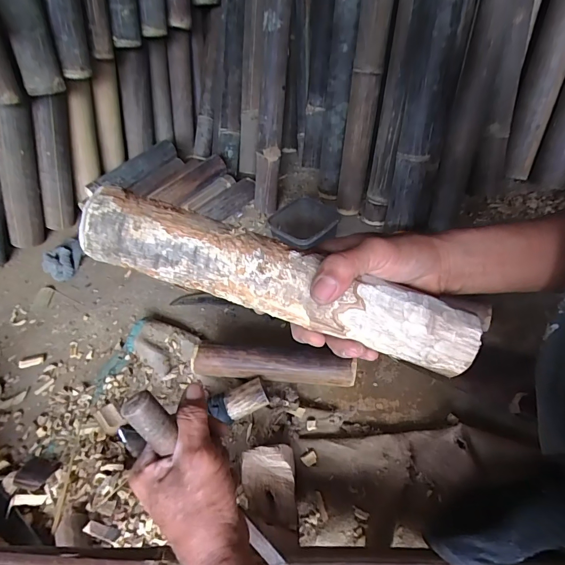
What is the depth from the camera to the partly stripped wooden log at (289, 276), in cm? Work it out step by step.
Edges: (81, 215), (479, 347)
Physical size across the view ≈ 33.0 cm
Apparent size = √((479 - 81)² + (347 - 215)²) = 419 px
Focal length ≈ 370 px
Depth = focal length × physical size / apparent size = 370 × 33.0 / 419 = 29.1 cm
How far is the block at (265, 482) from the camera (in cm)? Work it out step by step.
Edges: (278, 444), (282, 527)
Physical size across the view ≈ 11.1 cm
Apparent size = √((282 - 278)² + (527 - 444)²) = 83 px
Depth = focal length × physical size / apparent size = 370 × 11.1 / 83 = 49.5 cm
